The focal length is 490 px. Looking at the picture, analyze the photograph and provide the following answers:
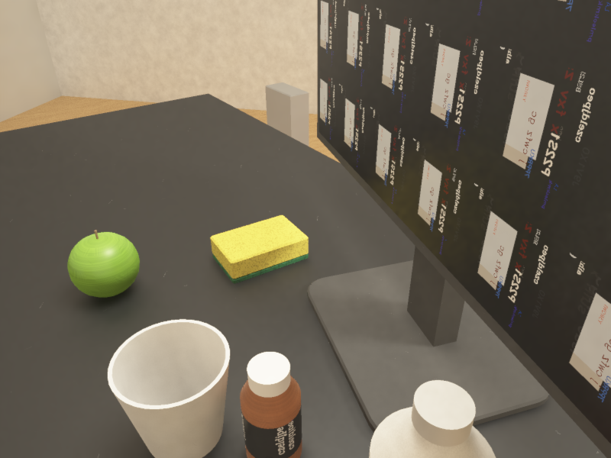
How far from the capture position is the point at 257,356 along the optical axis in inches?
13.82

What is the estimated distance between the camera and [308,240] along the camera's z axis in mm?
650

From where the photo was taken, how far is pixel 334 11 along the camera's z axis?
1.794ft

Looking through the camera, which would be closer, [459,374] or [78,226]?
[459,374]

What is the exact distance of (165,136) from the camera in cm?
98.5

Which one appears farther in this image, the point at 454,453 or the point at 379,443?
the point at 379,443

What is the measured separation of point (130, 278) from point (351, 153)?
0.935 feet

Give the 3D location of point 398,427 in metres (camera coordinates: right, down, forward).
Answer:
(0.050, 0.107, 0.264)

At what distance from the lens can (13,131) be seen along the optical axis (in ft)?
3.335

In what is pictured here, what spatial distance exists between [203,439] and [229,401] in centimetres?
6.1

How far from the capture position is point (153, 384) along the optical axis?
40.4 centimetres

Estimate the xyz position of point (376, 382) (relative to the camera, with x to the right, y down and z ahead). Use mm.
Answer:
(63, 136, 432)

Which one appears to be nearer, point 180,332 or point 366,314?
point 180,332

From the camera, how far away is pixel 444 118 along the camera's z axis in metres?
0.368

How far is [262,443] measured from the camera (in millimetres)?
353

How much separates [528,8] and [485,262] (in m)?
0.164

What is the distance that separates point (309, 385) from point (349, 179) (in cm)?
43.2
